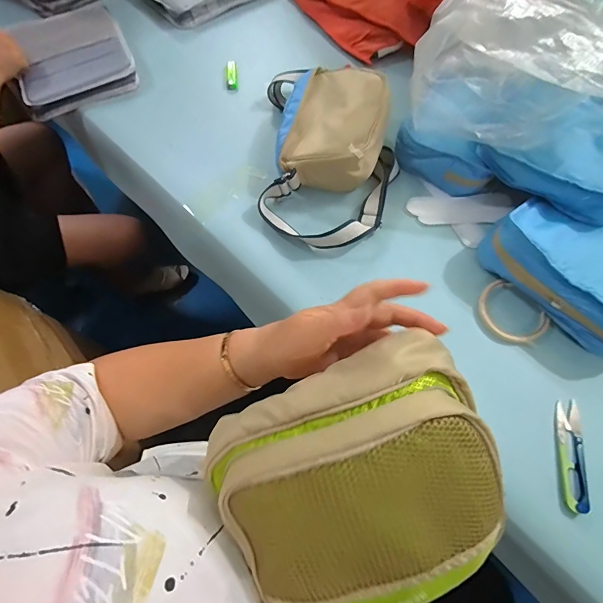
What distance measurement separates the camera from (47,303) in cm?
97.2

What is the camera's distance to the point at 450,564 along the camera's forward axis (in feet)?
0.749

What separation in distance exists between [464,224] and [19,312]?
0.848 meters

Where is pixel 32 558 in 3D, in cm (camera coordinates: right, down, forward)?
(-14.1, 13.5, 18.1)

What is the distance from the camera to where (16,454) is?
9.02 inches

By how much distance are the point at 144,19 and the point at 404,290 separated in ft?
2.985

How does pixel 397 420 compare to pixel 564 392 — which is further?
pixel 564 392

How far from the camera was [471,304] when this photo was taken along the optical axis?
47.7 centimetres

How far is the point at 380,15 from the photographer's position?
713mm

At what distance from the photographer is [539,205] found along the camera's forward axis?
0.481 meters

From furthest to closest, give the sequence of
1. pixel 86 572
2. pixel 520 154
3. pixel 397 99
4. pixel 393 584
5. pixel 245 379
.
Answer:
1. pixel 397 99
2. pixel 520 154
3. pixel 245 379
4. pixel 393 584
5. pixel 86 572

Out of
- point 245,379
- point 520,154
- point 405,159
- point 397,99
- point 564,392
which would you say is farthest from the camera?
point 397,99

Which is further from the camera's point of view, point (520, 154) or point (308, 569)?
point (520, 154)

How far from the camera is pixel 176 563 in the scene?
21.8cm

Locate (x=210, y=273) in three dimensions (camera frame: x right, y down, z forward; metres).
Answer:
(-0.156, -0.047, 0.592)

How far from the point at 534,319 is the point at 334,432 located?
377 millimetres

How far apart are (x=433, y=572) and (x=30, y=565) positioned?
0.778ft

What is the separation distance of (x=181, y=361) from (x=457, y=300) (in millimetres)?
373

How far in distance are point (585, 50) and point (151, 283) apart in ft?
4.024

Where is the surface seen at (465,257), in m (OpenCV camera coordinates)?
(0.243, -0.065, 0.511)

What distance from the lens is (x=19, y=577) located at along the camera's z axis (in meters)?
0.173

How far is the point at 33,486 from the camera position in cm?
21.2

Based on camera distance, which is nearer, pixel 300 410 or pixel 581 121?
pixel 300 410
